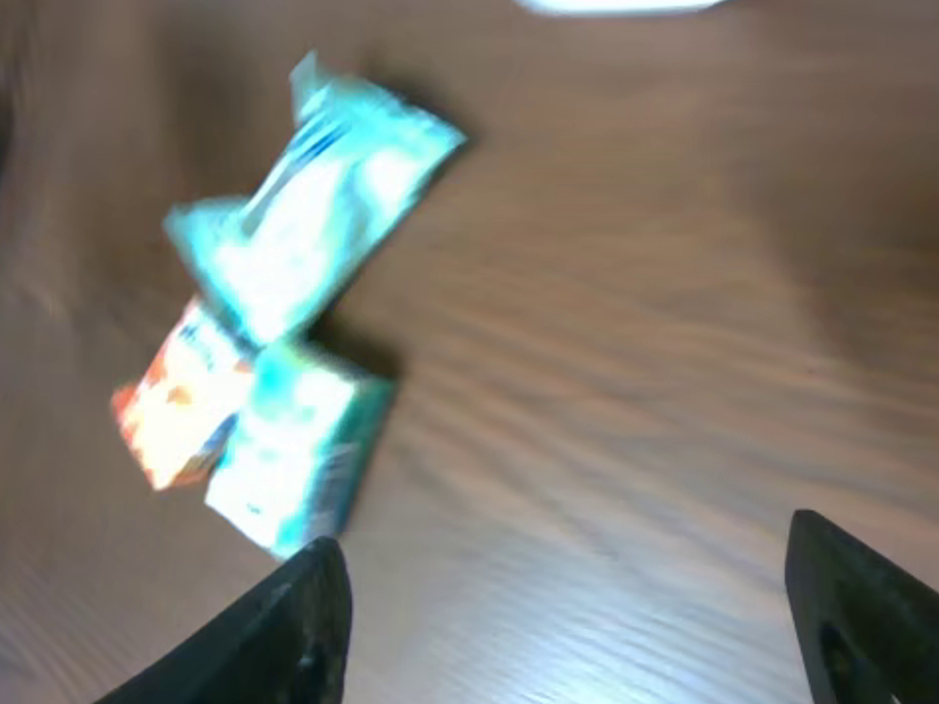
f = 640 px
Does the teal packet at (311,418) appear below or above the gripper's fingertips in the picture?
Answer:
above
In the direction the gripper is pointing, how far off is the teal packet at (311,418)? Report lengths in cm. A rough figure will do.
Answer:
14 centimeters
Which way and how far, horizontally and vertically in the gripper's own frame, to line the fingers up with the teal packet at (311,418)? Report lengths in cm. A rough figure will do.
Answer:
9 centimeters left / 5 centimeters down
